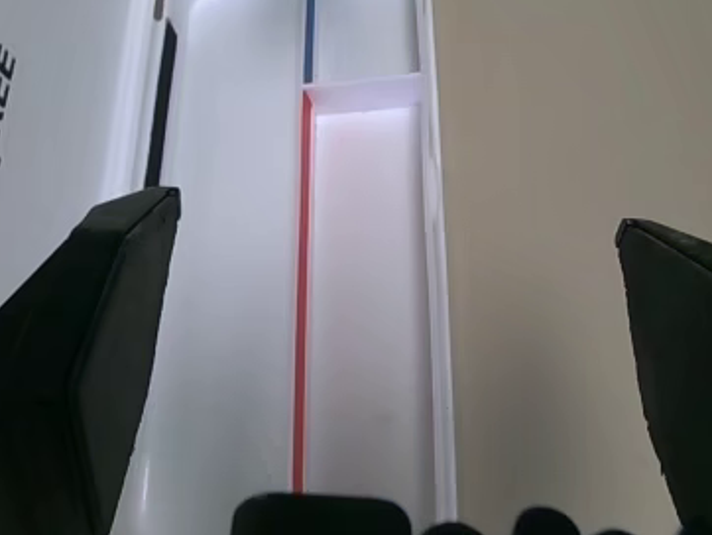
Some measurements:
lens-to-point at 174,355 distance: 216 mm.
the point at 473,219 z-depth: 218 mm.
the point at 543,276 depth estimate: 208 mm.
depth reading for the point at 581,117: 223 mm.
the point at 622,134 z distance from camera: 218 mm.
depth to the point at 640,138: 216 mm.
